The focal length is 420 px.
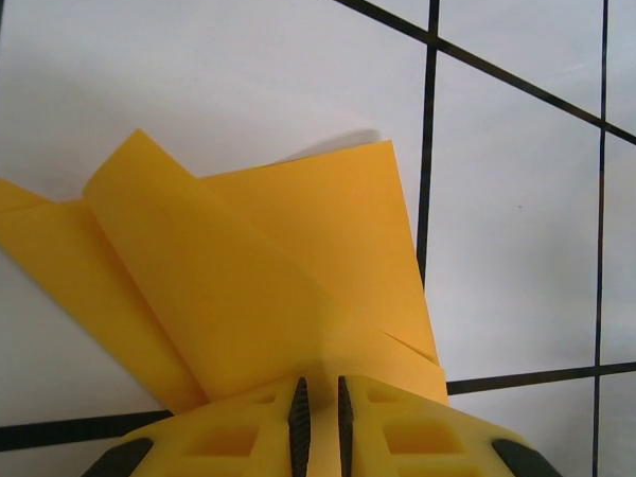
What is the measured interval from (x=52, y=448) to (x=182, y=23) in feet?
0.271

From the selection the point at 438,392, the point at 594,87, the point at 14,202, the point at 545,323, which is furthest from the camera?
the point at 594,87

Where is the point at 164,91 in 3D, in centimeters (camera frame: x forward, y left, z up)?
(8.2, 3.0, 2.9)

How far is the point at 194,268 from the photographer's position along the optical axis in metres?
0.084

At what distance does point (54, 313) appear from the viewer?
0.071 meters

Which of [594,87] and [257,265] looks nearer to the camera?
[257,265]

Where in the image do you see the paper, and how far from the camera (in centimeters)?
[275, 281], 9.2 centimeters

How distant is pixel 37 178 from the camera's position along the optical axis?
0.071 meters

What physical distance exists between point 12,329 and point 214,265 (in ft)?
0.116

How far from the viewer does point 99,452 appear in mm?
74

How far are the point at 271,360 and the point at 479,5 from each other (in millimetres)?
126

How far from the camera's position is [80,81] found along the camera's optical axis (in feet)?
0.244

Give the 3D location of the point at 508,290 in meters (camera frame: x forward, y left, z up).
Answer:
(0.136, -0.062, -0.017)

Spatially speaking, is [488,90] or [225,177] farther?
[488,90]

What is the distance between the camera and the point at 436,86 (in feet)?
0.400

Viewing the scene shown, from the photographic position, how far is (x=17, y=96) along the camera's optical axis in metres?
0.069

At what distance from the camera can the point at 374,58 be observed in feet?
0.361

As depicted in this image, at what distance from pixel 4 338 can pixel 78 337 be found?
0.011 m
